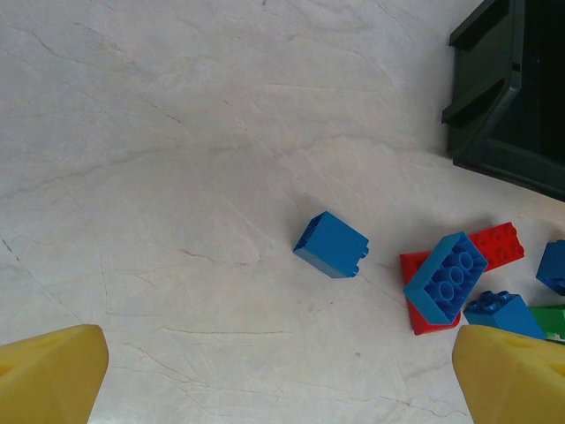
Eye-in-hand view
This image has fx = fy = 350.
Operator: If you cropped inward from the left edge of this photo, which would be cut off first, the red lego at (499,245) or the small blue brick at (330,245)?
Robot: The small blue brick
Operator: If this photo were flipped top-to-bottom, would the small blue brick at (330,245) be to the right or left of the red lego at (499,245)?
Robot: Left
